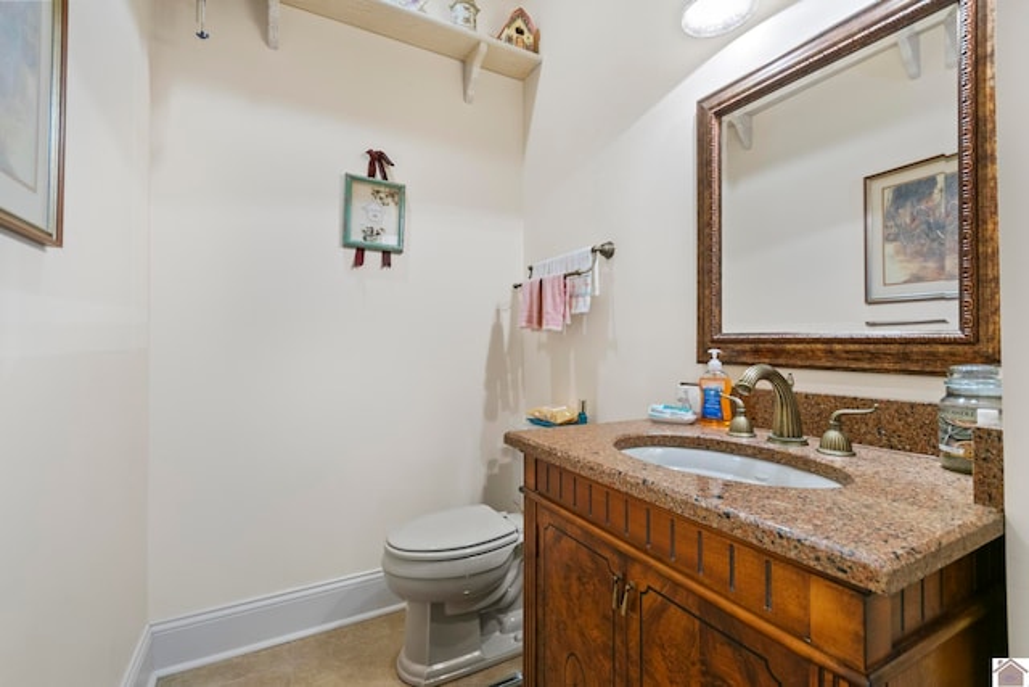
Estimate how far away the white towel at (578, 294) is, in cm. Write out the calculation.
Edges: (579, 274), (581, 315)
Actual size ≈ 16.3 cm
Size in pixels = √((581 − 579)² + (315 − 274)²) = 41 px
Focal length ≈ 450 px
Distance from the camera = focal length × actual size ÷ size in pixels = 450 × 16.3 ÷ 41 = 178.9 cm
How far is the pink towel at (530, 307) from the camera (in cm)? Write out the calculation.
Edges: (531, 279), (530, 329)
Actual size ≈ 22.4 cm
Size in pixels = √((531 − 530)² + (329 − 279)²) = 50 px
Distance from the camera = focal length × actual size ÷ size in pixels = 450 × 22.4 ÷ 50 = 201.6 cm
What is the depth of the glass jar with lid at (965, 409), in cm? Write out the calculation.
Edges: (973, 364), (966, 474)
Actual size ≈ 19.6 cm
Size in pixels = √((973 − 966)² + (474 − 364)²) = 110 px
Distance from the camera = focal length × actual size ÷ size in pixels = 450 × 19.6 ÷ 110 = 80.2 cm
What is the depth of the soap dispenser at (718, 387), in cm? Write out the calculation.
Edges: (714, 348), (717, 426)
Actual size ≈ 22.3 cm
Size in pixels = √((717 − 714)² + (426 − 348)²) = 78 px
Distance from the camera = focal length × actual size ÷ size in pixels = 450 × 22.3 ÷ 78 = 128.7 cm
